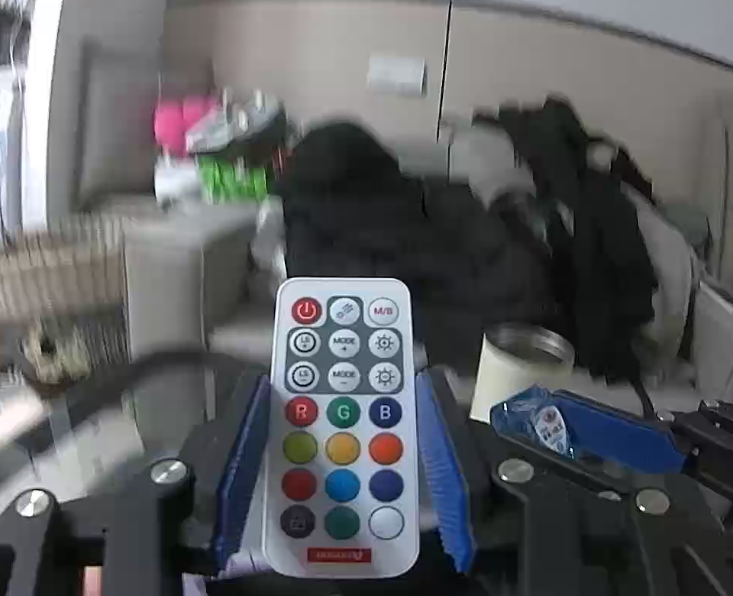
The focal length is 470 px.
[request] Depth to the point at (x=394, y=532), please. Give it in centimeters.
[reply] ~11.0 cm
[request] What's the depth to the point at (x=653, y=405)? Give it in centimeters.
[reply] ~75.1 cm
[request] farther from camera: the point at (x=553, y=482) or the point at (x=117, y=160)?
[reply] the point at (x=117, y=160)
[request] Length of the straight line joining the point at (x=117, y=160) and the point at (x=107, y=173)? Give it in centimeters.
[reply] ~5.4 cm
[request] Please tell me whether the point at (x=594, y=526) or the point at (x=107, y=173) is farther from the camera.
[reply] the point at (x=107, y=173)
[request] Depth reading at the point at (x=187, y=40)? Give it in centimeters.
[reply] ~142.6 cm
